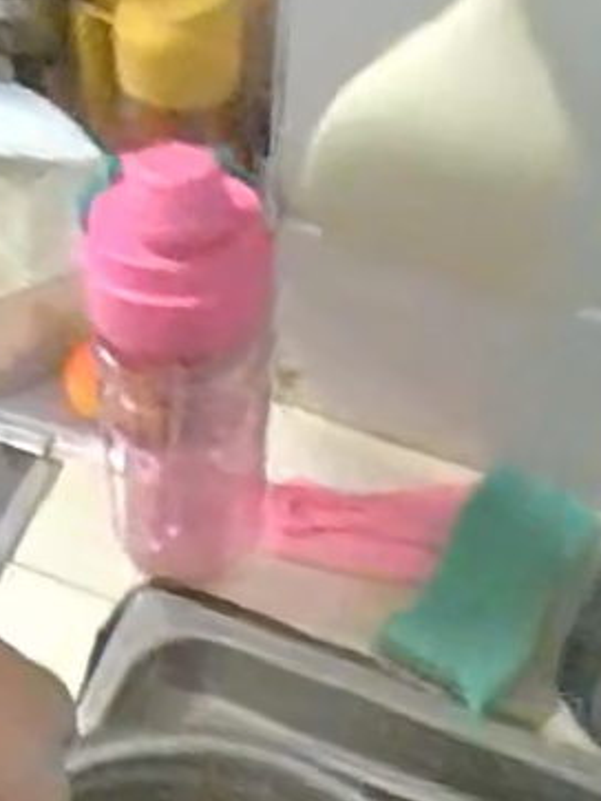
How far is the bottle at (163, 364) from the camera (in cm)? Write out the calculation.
Edges: (174, 140), (174, 583)
True span ≈ 19.3 cm
Span in pixels = 583 - 140 = 443 px
Focal length ≈ 1410 px
Depth = focal length · true span / span in pixels = 1410 · 19.3 / 443 = 61.4 cm
